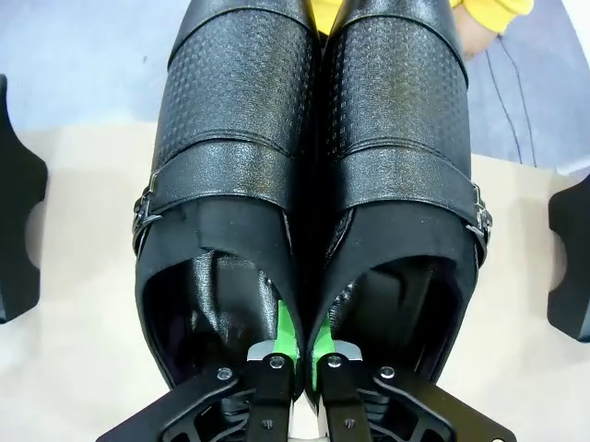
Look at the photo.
### From this vantage point, how far off is pixel (278, 261)?
a. 4.3 inches
b. 2.9 inches
a

### From this vantage point, how far off is pixel (350, 179)?
a. 8.3 inches
b. 2.4 inches
c. 4.4 inches
c

### From this vantage point, how far off is pixel (395, 136)?
a. 8.3 inches
b. 2.3 inches
c. 4.4 inches
d. 1.2 inches
c

### From this vantage point, how far off is pixel (369, 191)?
a. 9.8 inches
b. 6.4 inches
c. 2.8 inches
d. 4.2 inches
d

### From this vantage point, how far off is pixel (395, 165)?
a. 8.4 inches
b. 4.2 inches
c. 16.6 inches
d. 2.1 inches
b

### From this vantage point, how far off is pixel (269, 392)?
a. 3.3 inches
b. 1.9 inches
c. 1.1 inches
d. 0.6 inches
a

### I want to know how far pixel (337, 413) is from the camera.
a. 0.4 inches
b. 1.5 inches
c. 3.0 inches
d. 0.7 inches
c

